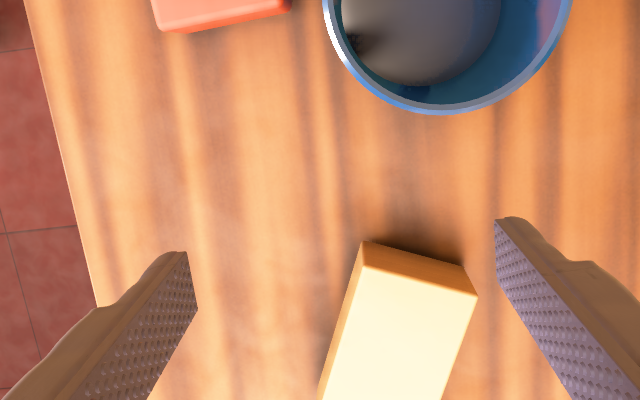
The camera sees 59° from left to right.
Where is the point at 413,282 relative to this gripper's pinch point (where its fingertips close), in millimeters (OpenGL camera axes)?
(39, -17, -75)

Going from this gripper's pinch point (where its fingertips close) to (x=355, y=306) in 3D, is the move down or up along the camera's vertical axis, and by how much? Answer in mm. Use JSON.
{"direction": "down", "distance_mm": 30}

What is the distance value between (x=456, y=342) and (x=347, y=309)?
57 mm

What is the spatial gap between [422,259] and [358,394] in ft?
0.260

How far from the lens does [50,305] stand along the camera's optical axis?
1.235 m

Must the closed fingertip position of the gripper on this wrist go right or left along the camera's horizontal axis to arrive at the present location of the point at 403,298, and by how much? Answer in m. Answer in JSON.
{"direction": "right", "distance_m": 0.034}

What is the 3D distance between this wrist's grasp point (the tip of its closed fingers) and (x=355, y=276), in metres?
0.096

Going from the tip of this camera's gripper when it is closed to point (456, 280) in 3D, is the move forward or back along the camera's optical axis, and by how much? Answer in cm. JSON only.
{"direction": "forward", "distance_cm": 8.8}

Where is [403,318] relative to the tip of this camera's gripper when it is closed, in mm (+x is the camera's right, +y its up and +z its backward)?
(34, -36, -80)

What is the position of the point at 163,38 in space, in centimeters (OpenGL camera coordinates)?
(-8.2, 8.4, -29.7)

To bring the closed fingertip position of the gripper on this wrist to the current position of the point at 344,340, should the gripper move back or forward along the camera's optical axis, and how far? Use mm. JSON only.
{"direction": "forward", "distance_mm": 85}

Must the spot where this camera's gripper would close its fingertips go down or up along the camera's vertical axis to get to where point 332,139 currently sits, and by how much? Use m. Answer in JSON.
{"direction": "up", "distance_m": 0.056}

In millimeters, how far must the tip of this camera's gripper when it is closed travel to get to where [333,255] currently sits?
116

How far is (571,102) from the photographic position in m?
0.295

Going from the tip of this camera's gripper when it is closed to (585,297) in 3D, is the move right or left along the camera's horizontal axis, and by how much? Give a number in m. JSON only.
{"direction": "right", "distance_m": 0.054}

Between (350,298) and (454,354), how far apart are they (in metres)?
0.060

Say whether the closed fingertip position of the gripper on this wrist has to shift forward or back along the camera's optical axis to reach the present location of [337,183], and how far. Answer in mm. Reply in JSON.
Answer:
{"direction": "forward", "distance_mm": 105}

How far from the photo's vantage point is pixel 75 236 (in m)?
1.191

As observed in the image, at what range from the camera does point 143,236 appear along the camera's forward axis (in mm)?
326

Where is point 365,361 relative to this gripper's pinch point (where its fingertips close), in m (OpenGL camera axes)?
(0.016, -0.060, -0.088)
